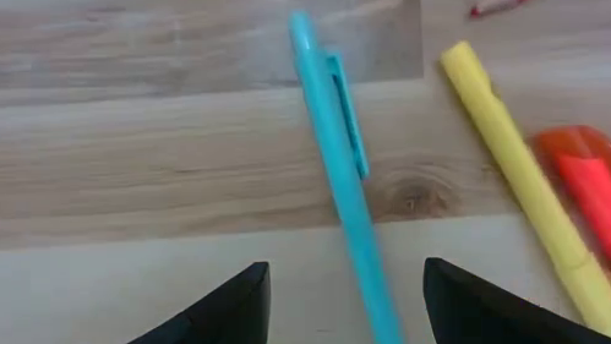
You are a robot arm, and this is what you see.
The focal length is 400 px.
Straight-line distance, gripper fingertips to the turquoise pen at column 349, row 217?
Answer: 2.1 centimeters
